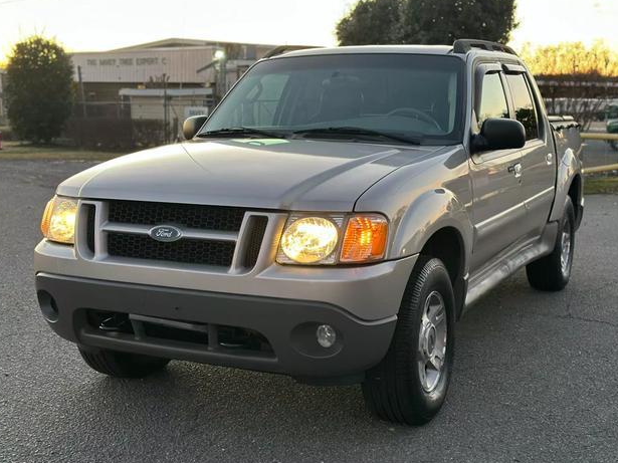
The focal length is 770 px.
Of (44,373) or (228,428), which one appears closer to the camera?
(228,428)

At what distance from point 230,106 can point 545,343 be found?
2618 millimetres

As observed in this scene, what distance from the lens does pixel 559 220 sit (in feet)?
20.5

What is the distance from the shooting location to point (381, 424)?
3736 millimetres

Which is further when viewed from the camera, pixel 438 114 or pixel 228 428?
pixel 438 114

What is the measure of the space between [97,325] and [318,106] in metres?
1.95

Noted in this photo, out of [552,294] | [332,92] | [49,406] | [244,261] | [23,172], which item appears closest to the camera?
[244,261]

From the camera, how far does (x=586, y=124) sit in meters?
21.5

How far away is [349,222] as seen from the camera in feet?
10.6

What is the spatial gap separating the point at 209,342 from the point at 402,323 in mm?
860

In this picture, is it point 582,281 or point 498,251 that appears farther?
point 582,281

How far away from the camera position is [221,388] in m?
4.20

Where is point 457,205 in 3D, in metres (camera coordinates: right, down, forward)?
(0.76, -0.13, 3.96)

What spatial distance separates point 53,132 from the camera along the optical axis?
29634 millimetres

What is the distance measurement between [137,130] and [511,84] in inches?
878

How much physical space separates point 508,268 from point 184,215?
8.71 feet

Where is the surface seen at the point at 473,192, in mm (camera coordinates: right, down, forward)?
(913, -217, 4272)

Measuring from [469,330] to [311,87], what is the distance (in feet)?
6.69

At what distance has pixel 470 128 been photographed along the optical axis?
4430mm

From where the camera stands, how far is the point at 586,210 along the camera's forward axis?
476 inches

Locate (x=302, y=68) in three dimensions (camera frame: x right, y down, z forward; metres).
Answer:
(-0.04, -1.08, 5.11)

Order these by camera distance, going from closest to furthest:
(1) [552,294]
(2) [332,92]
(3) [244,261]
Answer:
(3) [244,261], (2) [332,92], (1) [552,294]

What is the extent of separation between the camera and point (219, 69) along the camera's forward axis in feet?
92.4
